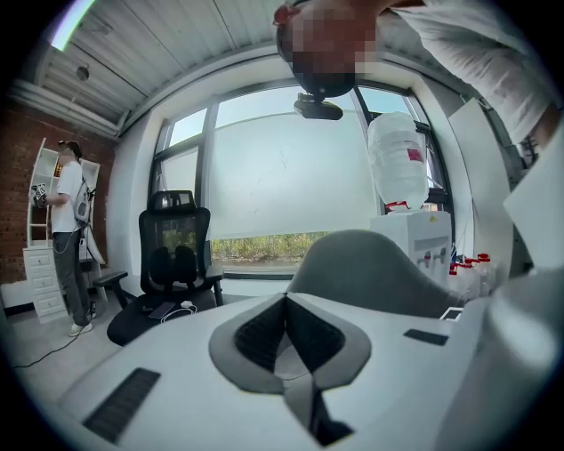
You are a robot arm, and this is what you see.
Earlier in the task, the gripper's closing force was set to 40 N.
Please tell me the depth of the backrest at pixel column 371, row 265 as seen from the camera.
32.4 centimetres
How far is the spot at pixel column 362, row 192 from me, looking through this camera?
104.6 centimetres
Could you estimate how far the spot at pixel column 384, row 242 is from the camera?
32.6 centimetres
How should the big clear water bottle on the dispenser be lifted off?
Upright, with a firm two-handed grip
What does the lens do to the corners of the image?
Darkens them to black
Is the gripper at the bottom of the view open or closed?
The gripper looks closed, with its jaws meeting at the tips.
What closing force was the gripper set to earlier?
40 N
